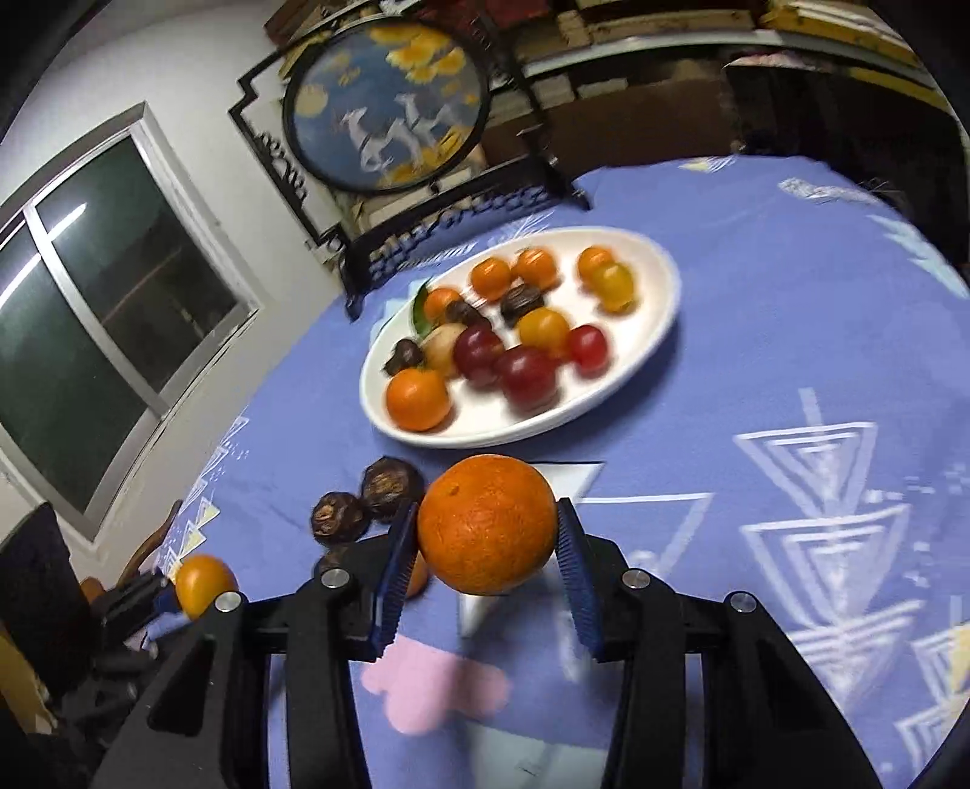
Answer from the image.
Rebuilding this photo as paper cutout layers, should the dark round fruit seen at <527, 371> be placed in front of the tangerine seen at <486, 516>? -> No
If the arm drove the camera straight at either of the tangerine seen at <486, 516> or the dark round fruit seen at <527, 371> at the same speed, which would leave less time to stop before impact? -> The tangerine
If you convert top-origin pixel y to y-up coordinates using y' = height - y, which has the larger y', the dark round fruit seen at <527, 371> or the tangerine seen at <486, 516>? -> The dark round fruit
